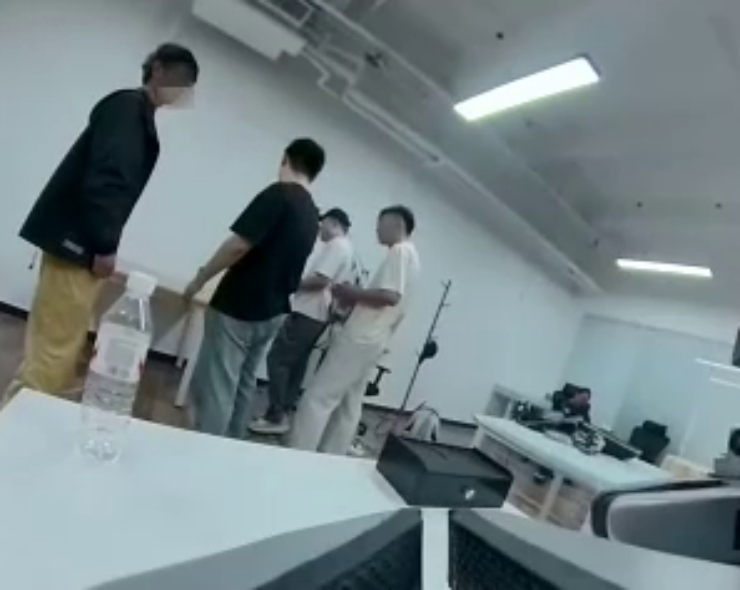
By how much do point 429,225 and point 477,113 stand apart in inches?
61.72

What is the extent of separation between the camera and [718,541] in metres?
0.100

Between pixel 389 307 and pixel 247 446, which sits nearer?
pixel 247 446

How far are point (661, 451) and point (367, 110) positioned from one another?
4.869 m

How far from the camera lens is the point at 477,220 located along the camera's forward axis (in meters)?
4.308

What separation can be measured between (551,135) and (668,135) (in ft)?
4.035

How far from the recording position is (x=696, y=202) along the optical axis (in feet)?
10.984

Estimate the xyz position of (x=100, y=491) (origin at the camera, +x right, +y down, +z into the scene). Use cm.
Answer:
(-29.0, 19.7, 33.2)

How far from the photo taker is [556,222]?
14.970ft

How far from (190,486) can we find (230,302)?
4.172 feet

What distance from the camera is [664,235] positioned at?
4365 millimetres

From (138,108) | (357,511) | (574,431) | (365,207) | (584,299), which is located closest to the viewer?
(357,511)

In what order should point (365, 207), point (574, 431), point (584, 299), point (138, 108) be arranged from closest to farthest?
1. point (138, 108)
2. point (574, 431)
3. point (365, 207)
4. point (584, 299)

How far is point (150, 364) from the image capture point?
9.447 ft

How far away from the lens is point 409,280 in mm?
2057

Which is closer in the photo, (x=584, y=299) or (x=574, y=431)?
(x=574, y=431)

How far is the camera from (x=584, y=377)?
15.983 ft

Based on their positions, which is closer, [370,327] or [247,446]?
[247,446]

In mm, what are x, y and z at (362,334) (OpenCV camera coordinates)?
(-42, 211, 2000)

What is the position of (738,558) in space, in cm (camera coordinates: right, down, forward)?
(15.7, 11.4, 9.2)

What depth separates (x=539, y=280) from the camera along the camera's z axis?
490.9cm

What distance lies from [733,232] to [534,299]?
2.807 metres

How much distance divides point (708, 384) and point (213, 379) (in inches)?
203.18
